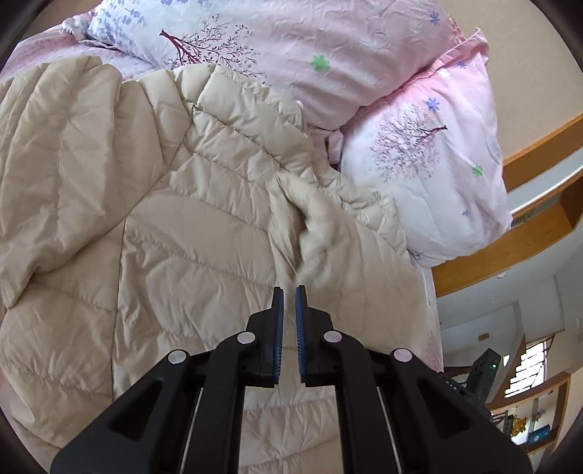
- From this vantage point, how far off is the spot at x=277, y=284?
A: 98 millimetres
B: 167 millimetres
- B
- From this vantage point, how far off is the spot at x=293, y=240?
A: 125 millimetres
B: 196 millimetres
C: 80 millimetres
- B
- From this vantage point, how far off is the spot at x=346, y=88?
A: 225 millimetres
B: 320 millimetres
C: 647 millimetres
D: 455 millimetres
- A
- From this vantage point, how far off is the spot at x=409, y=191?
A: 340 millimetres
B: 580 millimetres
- A
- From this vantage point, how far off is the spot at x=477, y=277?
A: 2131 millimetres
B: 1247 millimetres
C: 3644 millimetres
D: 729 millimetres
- B
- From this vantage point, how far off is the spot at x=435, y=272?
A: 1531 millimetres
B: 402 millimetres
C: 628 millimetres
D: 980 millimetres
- A
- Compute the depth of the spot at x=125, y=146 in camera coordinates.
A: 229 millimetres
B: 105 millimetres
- B
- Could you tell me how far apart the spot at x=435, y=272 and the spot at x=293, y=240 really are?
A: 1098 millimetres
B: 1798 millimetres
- B
